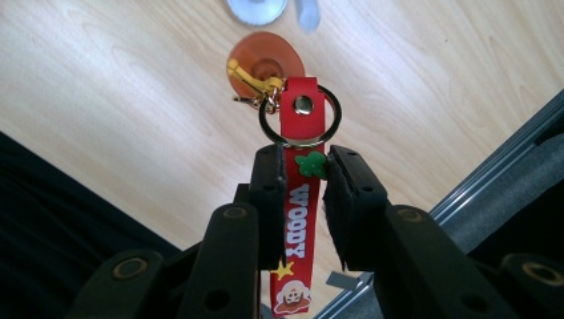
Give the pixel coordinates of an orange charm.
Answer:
(266,63)

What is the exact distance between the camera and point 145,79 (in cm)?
29.0

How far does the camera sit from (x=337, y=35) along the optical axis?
0.301 m

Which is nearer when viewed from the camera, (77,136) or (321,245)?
(77,136)

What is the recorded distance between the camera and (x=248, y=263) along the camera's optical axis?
5.7cm

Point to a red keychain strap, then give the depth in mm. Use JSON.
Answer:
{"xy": [297, 200], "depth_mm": 115}

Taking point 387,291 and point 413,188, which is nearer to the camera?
point 387,291

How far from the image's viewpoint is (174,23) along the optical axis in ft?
0.913

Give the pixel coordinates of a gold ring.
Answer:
(337,121)

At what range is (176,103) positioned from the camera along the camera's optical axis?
0.301 m

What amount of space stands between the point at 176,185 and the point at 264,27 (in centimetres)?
19.5

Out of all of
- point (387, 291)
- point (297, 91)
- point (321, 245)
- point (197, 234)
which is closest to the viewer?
point (387, 291)

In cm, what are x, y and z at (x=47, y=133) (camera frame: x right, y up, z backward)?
(-24.0, 2.6, -29.4)

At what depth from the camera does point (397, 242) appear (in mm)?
65

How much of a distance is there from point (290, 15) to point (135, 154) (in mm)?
219

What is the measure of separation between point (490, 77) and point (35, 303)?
0.620m

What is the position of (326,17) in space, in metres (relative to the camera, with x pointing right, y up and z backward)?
(0.046, 0.144, -0.294)

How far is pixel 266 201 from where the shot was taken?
80 millimetres

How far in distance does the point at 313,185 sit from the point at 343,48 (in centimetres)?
23.6

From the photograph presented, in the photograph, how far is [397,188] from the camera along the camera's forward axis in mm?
368
